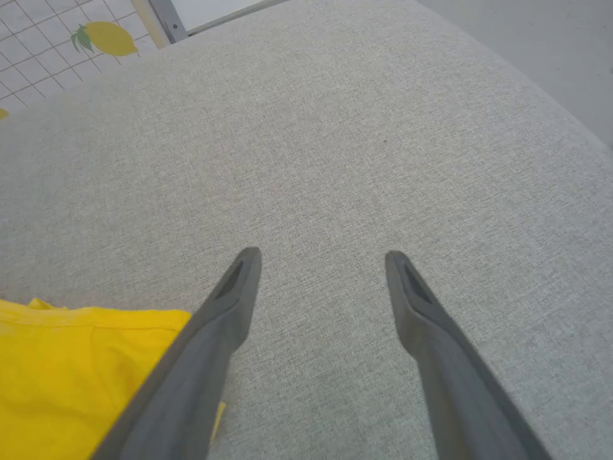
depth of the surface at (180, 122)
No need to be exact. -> approx. 26 centimetres
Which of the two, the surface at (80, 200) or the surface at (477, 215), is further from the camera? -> the surface at (80, 200)
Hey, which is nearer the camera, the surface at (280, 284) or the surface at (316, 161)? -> the surface at (280, 284)
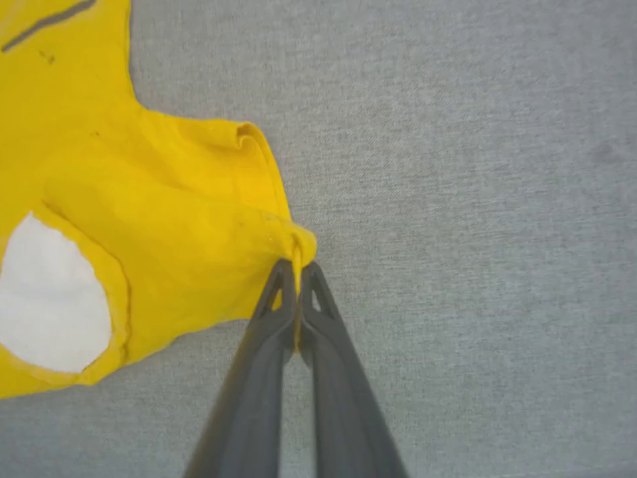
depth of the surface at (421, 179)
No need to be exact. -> approx. 15 centimetres
